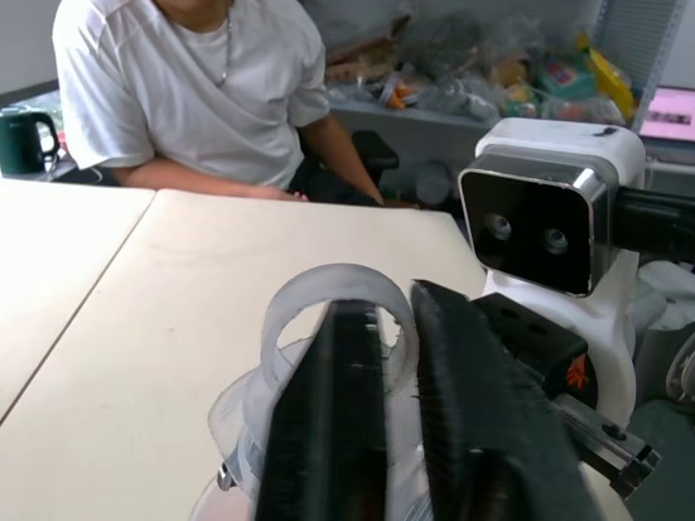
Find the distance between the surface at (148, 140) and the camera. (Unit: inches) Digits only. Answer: 33.9
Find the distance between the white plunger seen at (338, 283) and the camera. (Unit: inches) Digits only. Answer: 3.7
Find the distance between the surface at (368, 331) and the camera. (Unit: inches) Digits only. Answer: 3.2
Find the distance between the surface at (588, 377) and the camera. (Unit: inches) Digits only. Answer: 6.1
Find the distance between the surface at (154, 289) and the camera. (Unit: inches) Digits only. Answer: 17.4
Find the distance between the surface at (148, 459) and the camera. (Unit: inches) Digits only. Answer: 11.3
